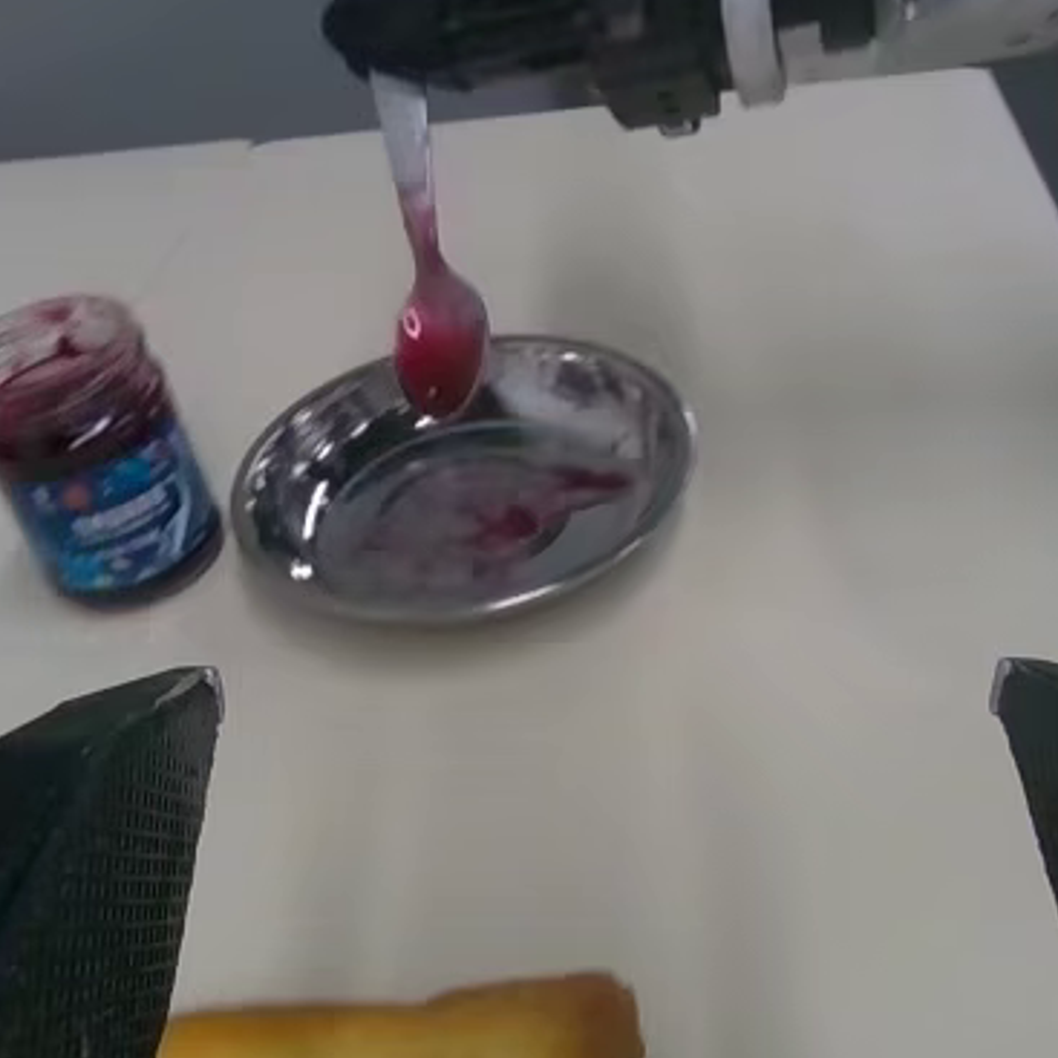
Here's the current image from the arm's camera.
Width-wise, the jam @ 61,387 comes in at 5 cm.
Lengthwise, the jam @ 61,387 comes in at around 9 cm.
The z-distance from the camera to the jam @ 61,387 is 30 cm.
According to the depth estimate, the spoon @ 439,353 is 33 cm from the camera.
